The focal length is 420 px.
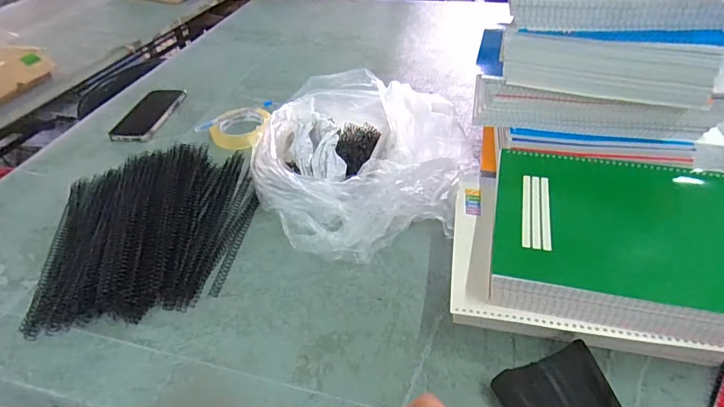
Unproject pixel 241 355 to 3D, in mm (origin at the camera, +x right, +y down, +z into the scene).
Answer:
(-124, 158, 438)

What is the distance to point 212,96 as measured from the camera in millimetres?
889

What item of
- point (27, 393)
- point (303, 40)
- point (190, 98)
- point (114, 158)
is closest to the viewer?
point (27, 393)

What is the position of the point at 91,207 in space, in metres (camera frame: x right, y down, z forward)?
(-0.376, 0.006, 0.589)

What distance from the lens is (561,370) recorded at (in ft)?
1.255

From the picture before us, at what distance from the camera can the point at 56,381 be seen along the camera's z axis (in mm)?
429

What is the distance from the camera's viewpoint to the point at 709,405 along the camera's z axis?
375mm

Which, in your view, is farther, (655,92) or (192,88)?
(192,88)

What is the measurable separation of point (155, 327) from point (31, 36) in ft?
5.796

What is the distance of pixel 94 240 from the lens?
526mm

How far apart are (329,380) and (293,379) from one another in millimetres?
35

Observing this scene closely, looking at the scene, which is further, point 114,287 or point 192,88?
point 192,88

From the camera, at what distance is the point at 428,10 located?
122.5cm

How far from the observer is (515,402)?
0.363 meters

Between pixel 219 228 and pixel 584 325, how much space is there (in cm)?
44.0

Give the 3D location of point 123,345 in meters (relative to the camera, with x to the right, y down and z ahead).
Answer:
(-0.256, 0.153, 0.455)

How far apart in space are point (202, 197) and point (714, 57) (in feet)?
1.995

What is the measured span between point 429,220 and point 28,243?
553mm

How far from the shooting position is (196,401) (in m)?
0.406

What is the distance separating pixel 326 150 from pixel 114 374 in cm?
35.2

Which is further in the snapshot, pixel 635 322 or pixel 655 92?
pixel 655 92

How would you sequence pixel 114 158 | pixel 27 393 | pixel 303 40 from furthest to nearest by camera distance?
pixel 303 40, pixel 114 158, pixel 27 393

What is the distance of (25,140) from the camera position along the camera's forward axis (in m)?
1.340
